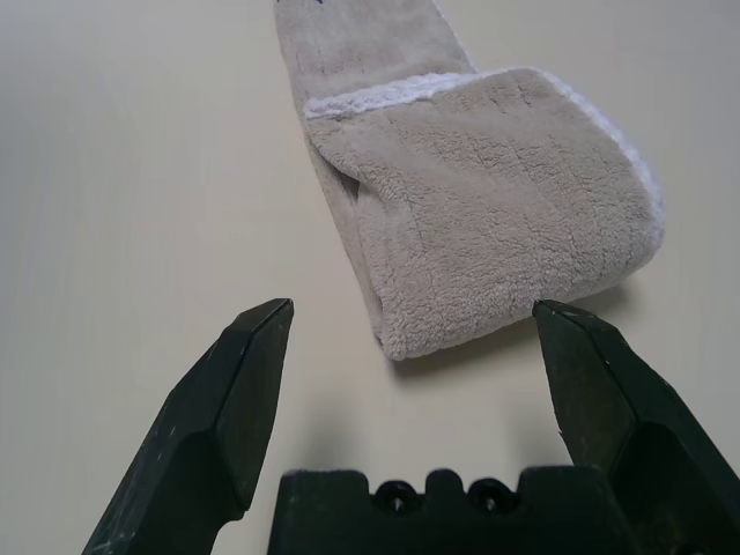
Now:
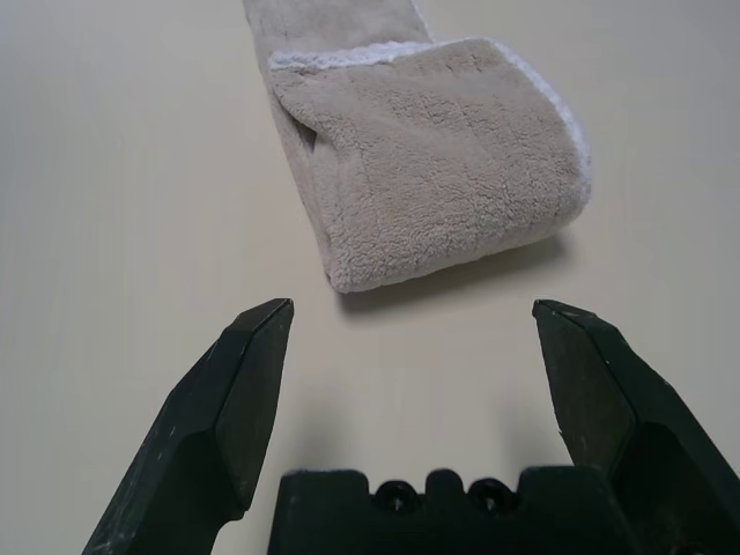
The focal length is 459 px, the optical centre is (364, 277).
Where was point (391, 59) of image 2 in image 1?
[430, 95]
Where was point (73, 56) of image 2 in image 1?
[106, 106]
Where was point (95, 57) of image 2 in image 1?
[127, 105]
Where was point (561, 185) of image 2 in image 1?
[632, 232]
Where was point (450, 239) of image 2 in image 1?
[512, 298]
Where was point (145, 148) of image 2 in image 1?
[179, 198]
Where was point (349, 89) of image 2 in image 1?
[391, 133]
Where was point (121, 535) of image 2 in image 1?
on the gripper
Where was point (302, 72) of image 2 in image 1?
[338, 118]
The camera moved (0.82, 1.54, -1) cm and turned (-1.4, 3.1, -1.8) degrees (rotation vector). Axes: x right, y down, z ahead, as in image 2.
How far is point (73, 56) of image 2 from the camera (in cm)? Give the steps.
Match in image 1: (106, 106)
Lens distortion: small
With the camera's turn undone = (106, 106) rotated by (1.4, -3.1, 1.8) degrees = (75, 78)
Parallax in y = 78 − 56 = 22 px
Pixels from centre = 78 − 277 = -199 px
Depth = (focal length × move down − pixels from centre × move ahead) ÷ parallax = (459 × 1.54 − (-199) × (-1)) ÷ 22 = (706.86 − 199) ÷ 22 = 507.86 ÷ 22 = 23.1 cm
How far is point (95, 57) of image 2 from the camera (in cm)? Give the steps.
Match in image 1: (127, 105)
Lens distortion: small
With the camera's turn undone = (127, 105) rotated by (1.4, -3.1, 1.8) degrees = (98, 79)
Parallax in y = 79 − 57 = 22 px
Pixels from centre = 79 − 277 = -198 px
Depth = (focal length × move down − pixels from centre × move ahead) ÷ parallax = (459 × 1.54 − (-198) × (-1)) ÷ 22 = (706.86 − 198) ÷ 22 = 508.86 ÷ 22 = 23.1 cm
